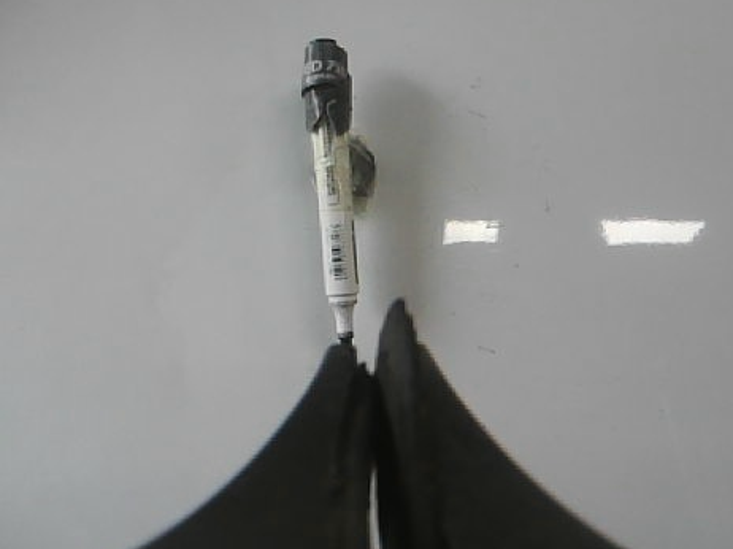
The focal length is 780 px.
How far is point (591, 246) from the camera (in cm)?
35.8
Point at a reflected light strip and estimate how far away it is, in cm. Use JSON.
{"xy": [617, 232], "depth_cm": 35.8}
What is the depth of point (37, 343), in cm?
36.6
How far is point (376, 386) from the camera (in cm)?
12.8
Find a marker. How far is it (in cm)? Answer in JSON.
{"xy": [324, 75], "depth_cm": 27.8}
